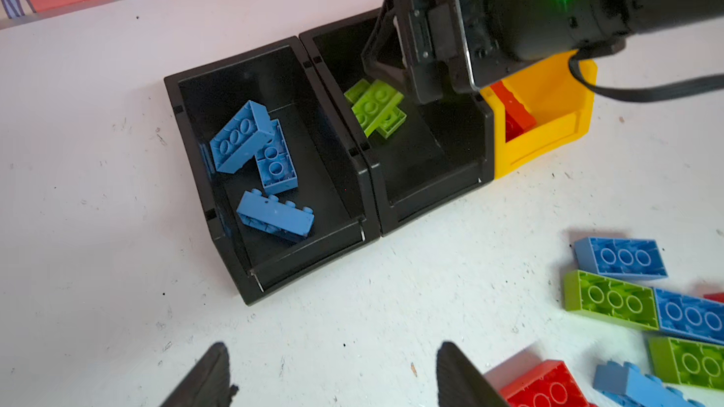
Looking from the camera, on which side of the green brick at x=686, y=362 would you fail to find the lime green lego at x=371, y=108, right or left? right
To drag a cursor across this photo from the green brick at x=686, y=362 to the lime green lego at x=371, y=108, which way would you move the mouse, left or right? left
